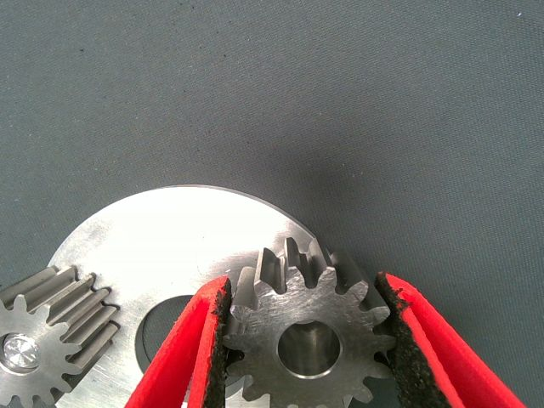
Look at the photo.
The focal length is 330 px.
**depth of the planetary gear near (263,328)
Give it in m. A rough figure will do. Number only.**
0.08

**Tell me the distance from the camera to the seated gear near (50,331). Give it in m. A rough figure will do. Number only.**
0.11

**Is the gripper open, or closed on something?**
Closed on something

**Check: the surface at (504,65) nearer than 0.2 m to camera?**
Yes.

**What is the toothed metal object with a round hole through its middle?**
It is a metal gear.

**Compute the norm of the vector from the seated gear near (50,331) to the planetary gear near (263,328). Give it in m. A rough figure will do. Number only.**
0.08

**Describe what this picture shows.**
Two red fingers with black pads hold a metal gear over a round silver plate on a dark grey surface, with another gear at the left edge.

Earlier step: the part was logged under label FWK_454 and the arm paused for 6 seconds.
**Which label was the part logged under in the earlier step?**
FWK_454

